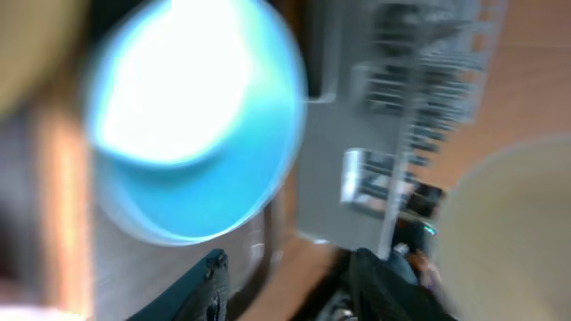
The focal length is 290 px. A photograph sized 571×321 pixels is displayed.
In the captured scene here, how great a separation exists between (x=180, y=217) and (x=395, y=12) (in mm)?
187

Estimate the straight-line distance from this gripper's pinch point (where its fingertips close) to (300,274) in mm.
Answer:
302

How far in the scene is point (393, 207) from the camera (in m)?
0.248

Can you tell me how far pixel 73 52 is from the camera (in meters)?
0.121

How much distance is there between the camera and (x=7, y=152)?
0.369 feet

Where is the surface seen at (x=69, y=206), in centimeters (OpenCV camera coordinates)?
(-10.2, 2.1, 13.4)

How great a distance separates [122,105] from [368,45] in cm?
16.6

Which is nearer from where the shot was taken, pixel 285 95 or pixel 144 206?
pixel 144 206

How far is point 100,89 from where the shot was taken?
0.131 meters

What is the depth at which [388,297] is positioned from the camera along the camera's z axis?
0.064m

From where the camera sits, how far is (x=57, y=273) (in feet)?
0.454

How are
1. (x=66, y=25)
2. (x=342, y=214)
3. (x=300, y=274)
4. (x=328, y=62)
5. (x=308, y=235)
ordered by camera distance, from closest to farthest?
(x=66, y=25)
(x=328, y=62)
(x=342, y=214)
(x=308, y=235)
(x=300, y=274)

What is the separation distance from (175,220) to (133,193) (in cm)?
2.4

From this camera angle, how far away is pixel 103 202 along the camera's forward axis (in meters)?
0.147

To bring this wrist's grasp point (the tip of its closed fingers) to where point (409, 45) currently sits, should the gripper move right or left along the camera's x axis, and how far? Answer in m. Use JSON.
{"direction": "right", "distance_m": 0.083}

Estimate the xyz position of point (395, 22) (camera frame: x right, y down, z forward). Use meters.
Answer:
(0.073, -0.094, 0.195)

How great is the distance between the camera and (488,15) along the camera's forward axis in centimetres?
57.6

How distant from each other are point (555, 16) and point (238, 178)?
2.590ft

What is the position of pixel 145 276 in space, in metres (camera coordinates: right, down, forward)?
(-0.089, 0.073, 0.180)

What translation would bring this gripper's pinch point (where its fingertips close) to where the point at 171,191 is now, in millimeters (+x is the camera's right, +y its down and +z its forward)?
(-65, -17, 70)

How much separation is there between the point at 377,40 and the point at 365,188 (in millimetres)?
122

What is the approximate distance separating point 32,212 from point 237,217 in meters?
0.093

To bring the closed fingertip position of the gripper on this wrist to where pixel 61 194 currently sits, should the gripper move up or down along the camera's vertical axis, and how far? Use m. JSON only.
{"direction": "up", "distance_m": 0.018}

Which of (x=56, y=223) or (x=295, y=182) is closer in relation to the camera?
(x=56, y=223)

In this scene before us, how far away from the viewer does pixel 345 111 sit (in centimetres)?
23.8

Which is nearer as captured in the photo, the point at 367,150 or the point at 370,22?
the point at 370,22

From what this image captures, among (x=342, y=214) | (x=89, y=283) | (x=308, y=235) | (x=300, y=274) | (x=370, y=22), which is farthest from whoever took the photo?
(x=300, y=274)
